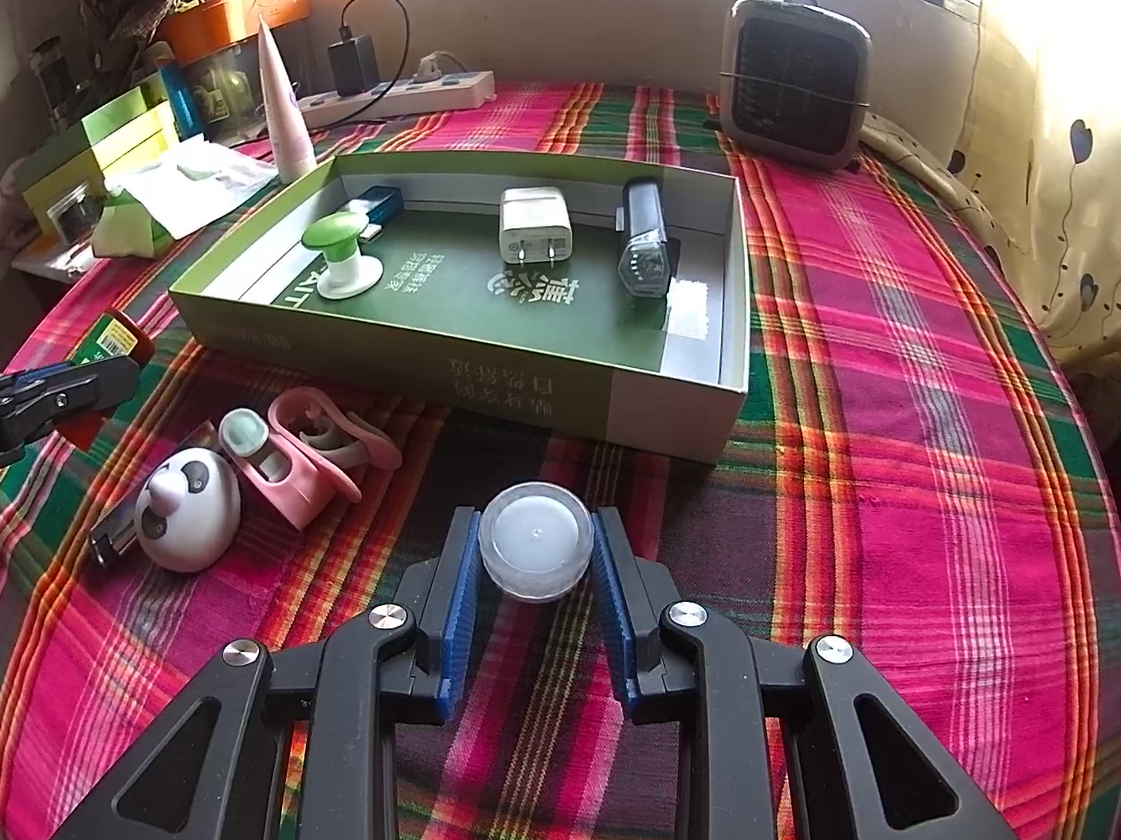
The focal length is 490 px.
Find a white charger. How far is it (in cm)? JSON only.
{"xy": [535, 232], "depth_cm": 21.2}
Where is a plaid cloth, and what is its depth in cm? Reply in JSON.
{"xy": [907, 491], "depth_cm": 13.4}
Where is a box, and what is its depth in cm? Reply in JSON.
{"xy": [474, 351], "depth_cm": 14.5}
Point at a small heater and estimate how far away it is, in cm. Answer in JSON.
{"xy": [797, 60], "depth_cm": 25.6}
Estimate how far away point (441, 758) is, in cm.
9.8
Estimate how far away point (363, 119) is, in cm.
44.2
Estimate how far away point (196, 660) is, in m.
0.112
